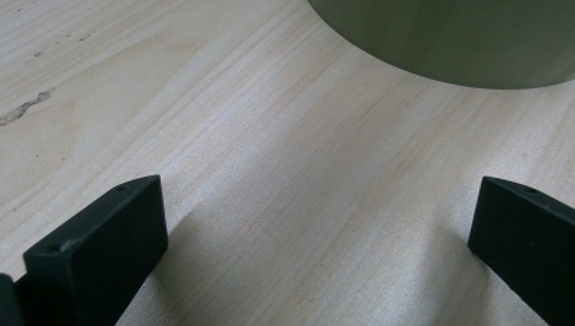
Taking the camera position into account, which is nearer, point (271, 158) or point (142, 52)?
point (271, 158)

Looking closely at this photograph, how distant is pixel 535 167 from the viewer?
0.107m

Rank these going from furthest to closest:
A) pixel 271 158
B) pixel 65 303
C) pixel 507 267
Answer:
pixel 271 158, pixel 507 267, pixel 65 303

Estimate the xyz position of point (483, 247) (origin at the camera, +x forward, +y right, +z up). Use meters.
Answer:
(0.082, 0.052, -0.022)

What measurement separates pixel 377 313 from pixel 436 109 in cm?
7.7

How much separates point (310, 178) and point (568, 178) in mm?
88

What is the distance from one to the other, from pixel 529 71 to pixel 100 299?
0.486ft

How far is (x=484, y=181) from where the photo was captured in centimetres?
8.2

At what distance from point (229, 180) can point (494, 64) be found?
0.102 m

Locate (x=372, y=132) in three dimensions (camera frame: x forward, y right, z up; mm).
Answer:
(114, 31, 11)

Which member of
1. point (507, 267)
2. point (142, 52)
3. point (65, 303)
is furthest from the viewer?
point (142, 52)

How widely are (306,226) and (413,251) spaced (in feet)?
0.109

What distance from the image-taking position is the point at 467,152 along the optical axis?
0.110 metres

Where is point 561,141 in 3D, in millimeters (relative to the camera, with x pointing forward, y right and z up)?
(112, 99, 8)

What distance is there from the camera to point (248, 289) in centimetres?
9.0

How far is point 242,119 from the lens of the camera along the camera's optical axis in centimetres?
11.7

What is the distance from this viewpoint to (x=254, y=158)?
11.0cm

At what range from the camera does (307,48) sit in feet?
0.439

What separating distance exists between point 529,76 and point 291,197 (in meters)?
0.100

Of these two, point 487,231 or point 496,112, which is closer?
point 487,231

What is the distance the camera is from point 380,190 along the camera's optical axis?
10.4 cm

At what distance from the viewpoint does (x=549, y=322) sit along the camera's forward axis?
0.215 feet
